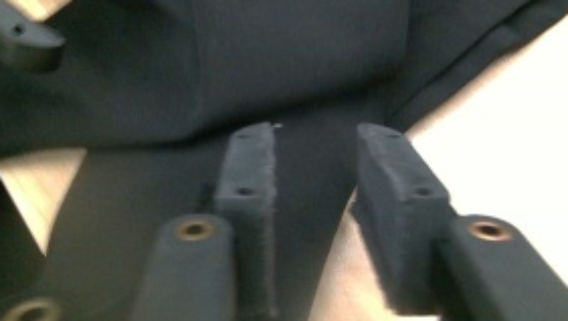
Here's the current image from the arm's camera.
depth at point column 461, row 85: 184 millimeters
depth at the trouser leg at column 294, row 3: 183 millimeters
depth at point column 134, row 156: 190 millimeters
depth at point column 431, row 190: 78 millimeters
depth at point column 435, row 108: 184 millimeters
